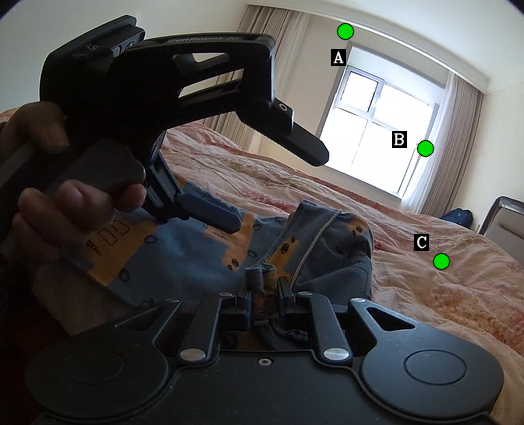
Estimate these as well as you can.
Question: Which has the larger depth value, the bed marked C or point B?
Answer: Point B

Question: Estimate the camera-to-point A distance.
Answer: 220 cm

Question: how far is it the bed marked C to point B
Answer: 280 cm

